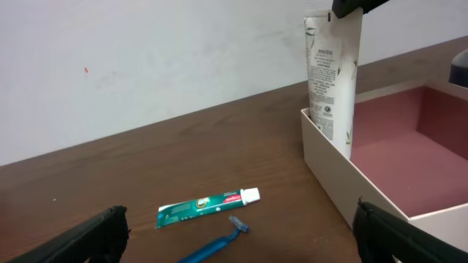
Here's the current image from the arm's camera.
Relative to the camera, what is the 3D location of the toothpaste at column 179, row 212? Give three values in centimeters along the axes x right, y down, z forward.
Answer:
(-7.6, 10.9, 32.1)
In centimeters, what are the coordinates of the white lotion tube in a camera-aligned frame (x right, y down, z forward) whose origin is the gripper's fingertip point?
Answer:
(9.3, -12.8, 13.0)
